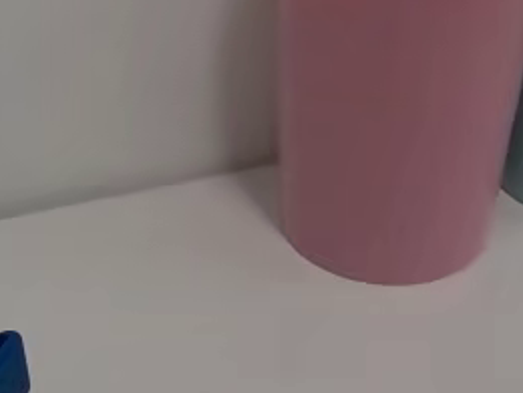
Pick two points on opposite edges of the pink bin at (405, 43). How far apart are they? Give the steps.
Physical size ~ 14.3 cm
Opposite edges: (282, 80), (519, 80)
Apparent size = 519 - 282 = 237 px
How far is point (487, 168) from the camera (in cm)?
49.4
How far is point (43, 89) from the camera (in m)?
0.526
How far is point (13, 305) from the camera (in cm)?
47.5
